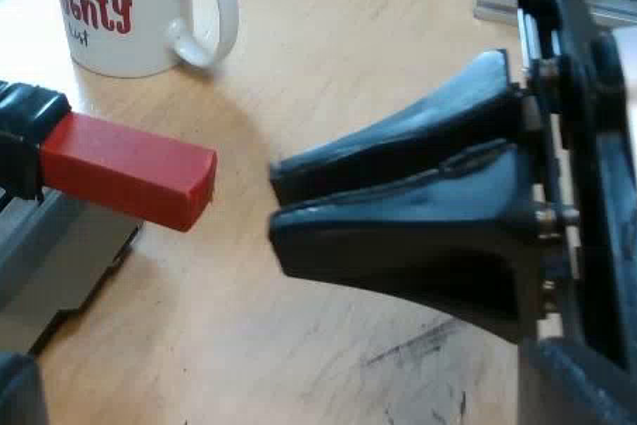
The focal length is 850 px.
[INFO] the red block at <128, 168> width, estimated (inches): 0.9
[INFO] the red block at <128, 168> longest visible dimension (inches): 1.9
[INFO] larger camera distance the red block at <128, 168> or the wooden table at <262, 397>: wooden table
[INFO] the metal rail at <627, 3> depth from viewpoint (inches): 22.3
